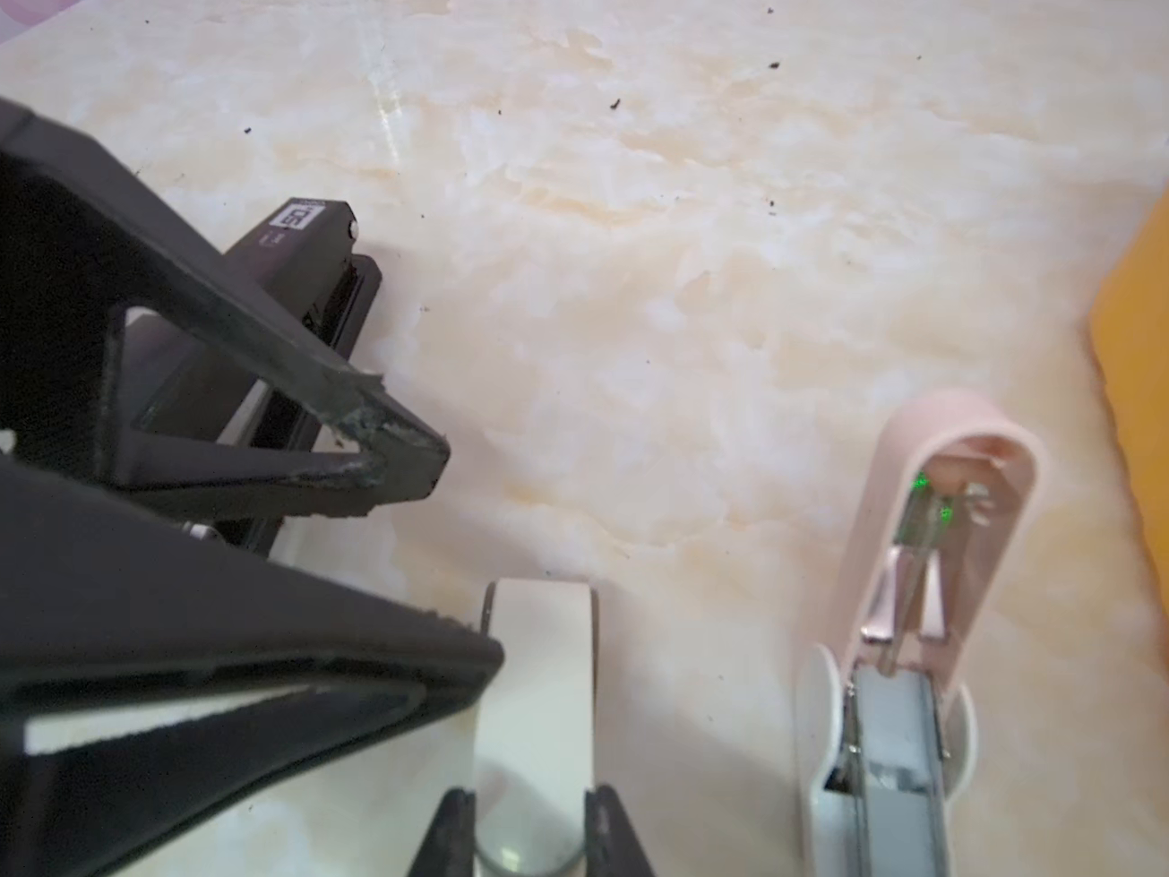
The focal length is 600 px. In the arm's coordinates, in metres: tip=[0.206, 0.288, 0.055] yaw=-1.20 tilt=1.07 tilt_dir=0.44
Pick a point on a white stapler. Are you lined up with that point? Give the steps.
White stapler: pixel (537, 685)
Going straight down, the gripper lands at: (521, 824)
Error right in the picture ≈ 0.002 m
Error up in the picture ≈ 0.023 m
Picture right, in the arm's axes = (cos(yaw), sin(yaw)) = (cos(-1.20), sin(-1.20)) = (0.362, -0.932)
Picture up, in the arm's axes = (-sin(yaw), cos(yaw)) = (0.932, 0.362)
Move = error right × picture right + error up × picture up = 0.002 × (0.362, -0.932) + 0.023 × (0.932, 0.362) = (0.022, 0.006) m
New position = tip + move = (0.206, 0.288) + (0.022, 0.006) = (0.228, 0.294) m
Length of the move = √(0.022² + 0.006²) = 0.023 m
Lined up (within 0.02 m)? 0.023 ≥ 0.02, so no
